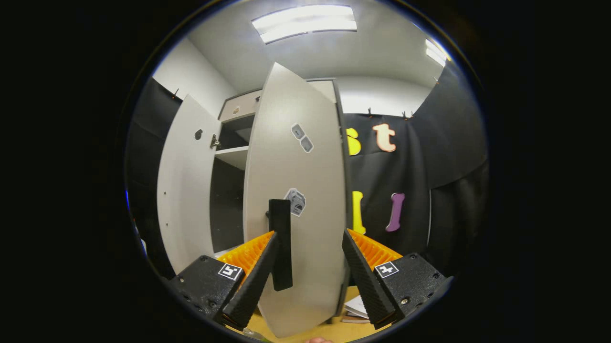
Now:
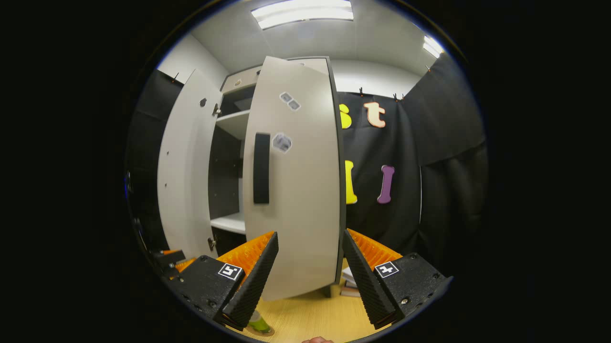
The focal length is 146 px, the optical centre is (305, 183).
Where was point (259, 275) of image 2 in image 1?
on the gripper
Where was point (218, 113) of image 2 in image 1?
[217, 145]
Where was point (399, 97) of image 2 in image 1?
[408, 115]
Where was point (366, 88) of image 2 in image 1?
[375, 108]
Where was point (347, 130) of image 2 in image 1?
[356, 157]
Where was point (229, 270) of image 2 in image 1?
on the gripper
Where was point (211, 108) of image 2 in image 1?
[208, 140]
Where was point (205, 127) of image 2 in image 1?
[204, 161]
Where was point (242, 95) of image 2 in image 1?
[242, 123]
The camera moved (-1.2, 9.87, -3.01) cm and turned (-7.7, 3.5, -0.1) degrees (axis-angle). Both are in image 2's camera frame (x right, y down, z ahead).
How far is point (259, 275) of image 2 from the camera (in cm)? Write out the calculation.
In image 1: it moves with the camera, so can't triangulate
Depth ~ 8.0 cm
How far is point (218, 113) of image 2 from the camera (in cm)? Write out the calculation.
In image 1: (217, 145)
Lens distortion: too large to triangulate
Depth ~ 47.3 cm
